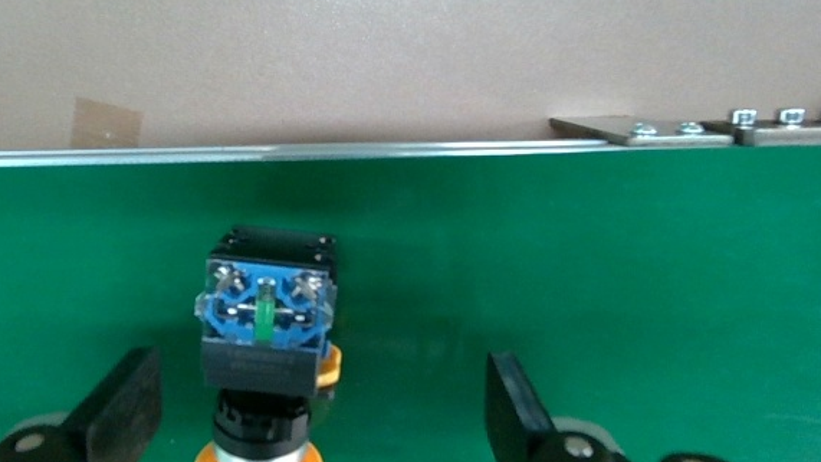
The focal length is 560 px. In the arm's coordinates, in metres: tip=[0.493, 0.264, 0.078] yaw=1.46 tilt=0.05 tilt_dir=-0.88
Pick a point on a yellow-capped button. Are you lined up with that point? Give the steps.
Yellow-capped button: pixel (268, 369)
Where the gripper would land: (327, 366)
Error right in the picture ≈ -0.014 m
Error up in the picture ≈ 0.009 m
Picture right, in the arm's axes = (cos(yaw), sin(yaw)) = (cos(1.46), sin(1.46)) = (0.111, 0.994)
Picture up, in the arm's axes = (-sin(yaw), cos(yaw)) = (-0.994, 0.111)
Move = error right * picture right + error up * picture up = -0.014 * (0.111, 0.994) + 0.009 * (-0.994, 0.111) = (-0.010, -0.013) m
Goal = tip + move = (0.493, 0.264) + (-0.010, -0.013) = (0.483, 0.251) m
Distance to move = sqrt((-0.010)^2 + (-0.013)^2) = 0.016 m
Lined up (within 0.02 m)? 0.016 < 0.02, so yes
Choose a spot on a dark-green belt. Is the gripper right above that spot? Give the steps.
Dark-green belt: pixel (620, 292)
Where the gripper would land: (327, 366)
Error right in the picture ≈ 0.092 m
Error up in the picture ≈ 0.016 m
Picture right, in the arm's axes = (cos(yaw), sin(yaw)) = (cos(1.46), sin(1.46)) = (0.111, 0.994)
Picture up, in the arm's axes = (-sin(yaw), cos(yaw)) = (-0.994, 0.111)
Move = error right * picture right + error up * picture up = 0.092 * (0.111, 0.994) + 0.016 * (-0.994, 0.111) = (-0.006, 0.093) m
Goal = tip + move = (0.493, 0.264) + (-0.006, 0.093) = (0.487, 0.357) m
Distance to move = sqrt((-0.006)^2 + 0.093^2) = 0.093 m
Lined up (within 0.02 m)? 0.093 >= 0.02, so no
